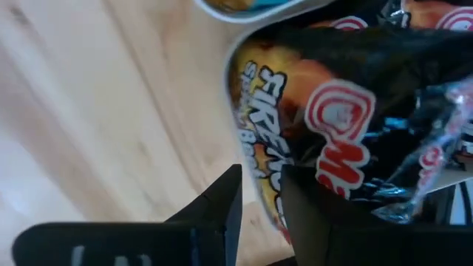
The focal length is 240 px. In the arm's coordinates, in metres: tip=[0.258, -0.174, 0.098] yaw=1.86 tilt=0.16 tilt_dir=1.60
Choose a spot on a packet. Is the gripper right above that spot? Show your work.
Packet: at (350, 97)
Going straight down, the gripper lands at: (233, 110)
Gap right in the image ≈ 0.022 m
Gap up in the image ≈ 0.040 m
Image right, in the arm's axes = (cos(yaw), sin(yaw)) = (cos(1.86), sin(1.86)) = (-0.285, 0.958)
Image up, in the arm's axes = (-sin(yaw), cos(yaw)) = (-0.958, -0.285)
Move = gap right × image right + gap up × image up = 0.022 × (-0.285, 0.958) + 0.040 × (-0.958, -0.285) = (-0.045, 0.010) m
New position = tip + move = (0.258, -0.174) + (-0.045, 0.010) = (0.213, -0.164) m
Length of the move = √((-0.045)² + 0.010²) = 0.046 m
Lined up (within 0.02 m)? 0.046 ≥ 0.02, so no
